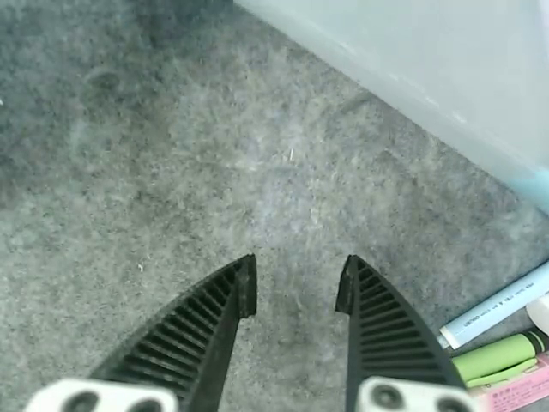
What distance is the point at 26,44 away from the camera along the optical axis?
13.4 centimetres

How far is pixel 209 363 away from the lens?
0.090 m

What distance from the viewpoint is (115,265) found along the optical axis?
15.0cm

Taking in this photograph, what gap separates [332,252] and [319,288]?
1.6 centimetres

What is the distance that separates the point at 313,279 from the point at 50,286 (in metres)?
0.103

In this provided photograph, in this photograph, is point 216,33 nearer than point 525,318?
Yes

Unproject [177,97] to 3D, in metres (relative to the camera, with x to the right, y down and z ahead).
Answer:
(-0.039, -0.041, 0.145)

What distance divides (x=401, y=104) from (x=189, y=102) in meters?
0.085

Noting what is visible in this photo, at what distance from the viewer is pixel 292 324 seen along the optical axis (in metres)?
0.166

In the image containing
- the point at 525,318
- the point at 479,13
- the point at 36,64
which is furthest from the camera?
the point at 525,318

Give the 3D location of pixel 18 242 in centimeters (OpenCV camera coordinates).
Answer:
(-9.8, 1.3, 14.3)

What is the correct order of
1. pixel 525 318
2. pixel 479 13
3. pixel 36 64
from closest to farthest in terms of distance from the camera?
pixel 36 64
pixel 479 13
pixel 525 318

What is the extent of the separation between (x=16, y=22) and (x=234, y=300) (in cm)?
12.1

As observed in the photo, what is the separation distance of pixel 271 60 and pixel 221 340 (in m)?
0.103

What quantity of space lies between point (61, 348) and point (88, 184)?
6.6 cm

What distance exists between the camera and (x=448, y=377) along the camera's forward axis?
81 millimetres

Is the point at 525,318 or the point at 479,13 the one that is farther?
the point at 525,318

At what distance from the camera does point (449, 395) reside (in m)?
0.075

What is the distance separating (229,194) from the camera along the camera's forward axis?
6.03 inches

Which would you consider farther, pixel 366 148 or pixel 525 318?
pixel 525 318

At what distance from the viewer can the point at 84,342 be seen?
0.153m

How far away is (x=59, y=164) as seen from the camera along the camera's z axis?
0.464 feet

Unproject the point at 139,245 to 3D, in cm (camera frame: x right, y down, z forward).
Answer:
(-5.6, 1.5, 15.0)
